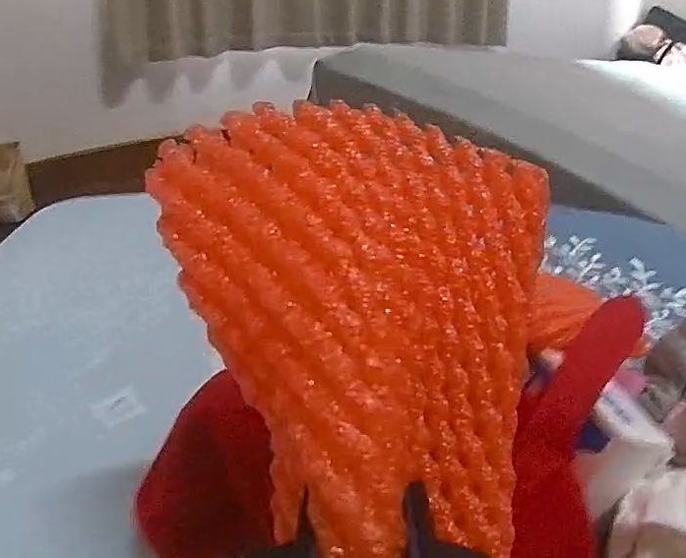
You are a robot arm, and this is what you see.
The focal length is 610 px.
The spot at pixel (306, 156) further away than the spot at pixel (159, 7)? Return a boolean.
false
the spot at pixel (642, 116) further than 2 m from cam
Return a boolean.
false
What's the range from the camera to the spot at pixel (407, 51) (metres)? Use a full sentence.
The camera sees the spot at pixel (407, 51) at a depth of 1.64 m.
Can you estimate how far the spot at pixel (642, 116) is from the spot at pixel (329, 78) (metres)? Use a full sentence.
The spot at pixel (642, 116) lies at a distance from the spot at pixel (329, 78) of about 0.85 m.
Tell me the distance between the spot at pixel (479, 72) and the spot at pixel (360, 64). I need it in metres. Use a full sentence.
The Euclidean distance from the spot at pixel (479, 72) to the spot at pixel (360, 64) measures 0.33 m.
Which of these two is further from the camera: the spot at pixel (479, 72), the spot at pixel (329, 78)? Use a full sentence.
Between the spot at pixel (479, 72) and the spot at pixel (329, 78), the one lying at greater depth is the spot at pixel (329, 78).
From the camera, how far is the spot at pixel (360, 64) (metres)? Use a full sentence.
Relative to the camera, the spot at pixel (360, 64) sits at a depth of 1.55 m.
